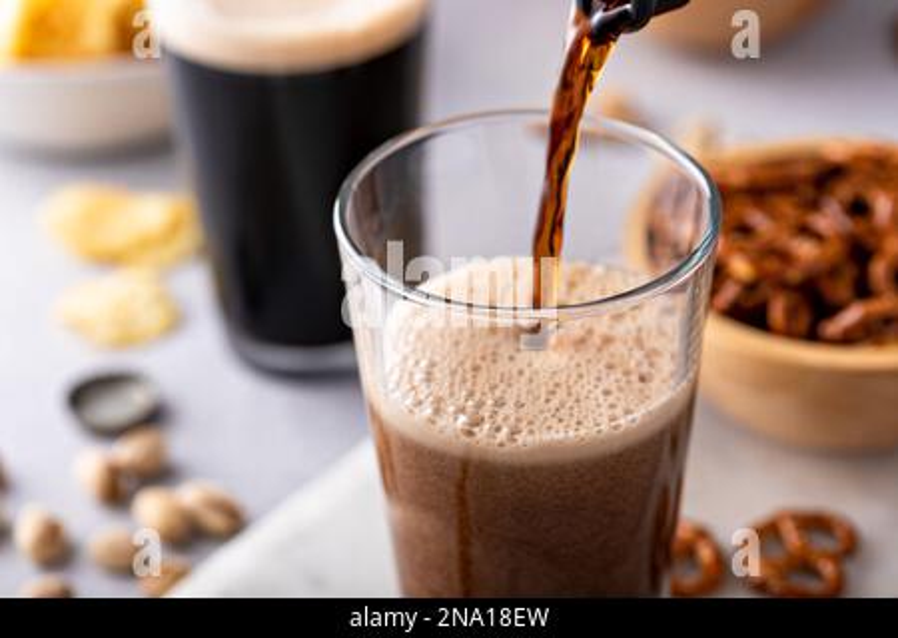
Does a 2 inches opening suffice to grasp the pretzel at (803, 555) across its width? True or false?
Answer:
true
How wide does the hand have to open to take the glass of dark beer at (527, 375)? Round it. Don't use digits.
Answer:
three inches
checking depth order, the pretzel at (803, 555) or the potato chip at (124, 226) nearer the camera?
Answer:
the pretzel
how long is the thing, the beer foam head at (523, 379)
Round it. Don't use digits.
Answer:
three inches
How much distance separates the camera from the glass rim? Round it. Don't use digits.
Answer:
nineteen inches
